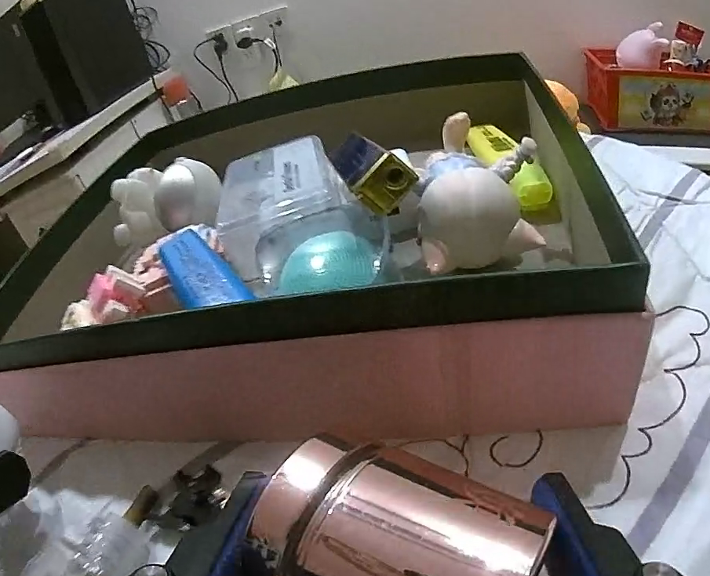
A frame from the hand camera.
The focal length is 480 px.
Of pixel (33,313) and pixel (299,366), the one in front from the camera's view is pixel (299,366).
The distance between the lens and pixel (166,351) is 13.3 cm.
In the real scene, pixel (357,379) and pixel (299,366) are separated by 1.6 cm, point to point.
